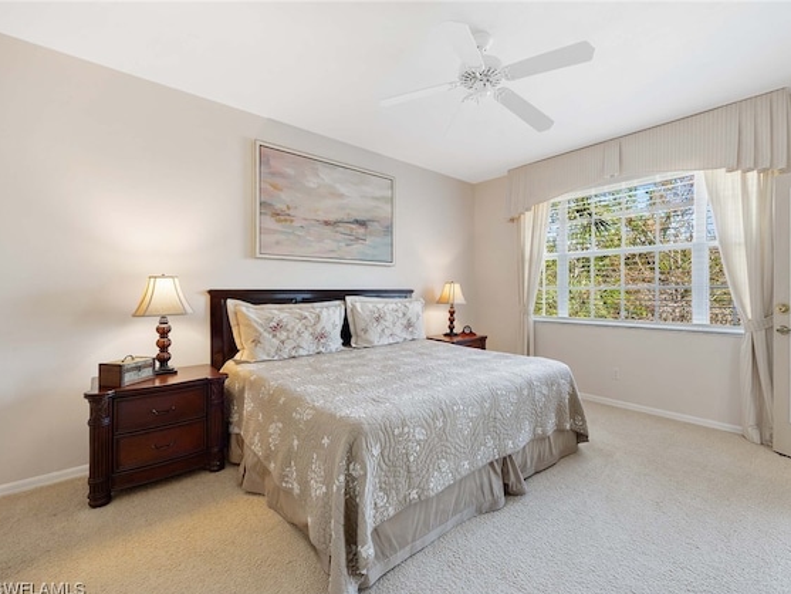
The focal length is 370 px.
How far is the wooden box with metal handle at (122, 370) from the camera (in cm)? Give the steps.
Edges: (97, 378), (155, 364)
True span ~ 34.1 cm
Span in pixels = sqrt((155 - 97)**2 + (378 - 364)**2) = 60 px
Distance from the camera = focal length * true span / span in pixels = 370 * 34.1 / 60 = 210.3 cm
